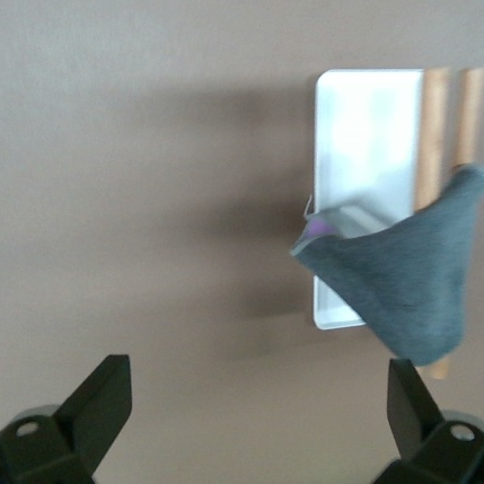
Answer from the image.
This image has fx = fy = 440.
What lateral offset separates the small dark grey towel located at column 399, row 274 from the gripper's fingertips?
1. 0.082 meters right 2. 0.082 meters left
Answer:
1.
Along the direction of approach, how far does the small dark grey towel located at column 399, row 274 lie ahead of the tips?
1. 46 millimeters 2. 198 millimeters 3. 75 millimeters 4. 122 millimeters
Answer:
4.
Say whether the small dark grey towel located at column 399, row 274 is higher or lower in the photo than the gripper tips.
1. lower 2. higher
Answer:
2.
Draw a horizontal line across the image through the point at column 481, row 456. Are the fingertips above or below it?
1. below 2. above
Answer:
2.
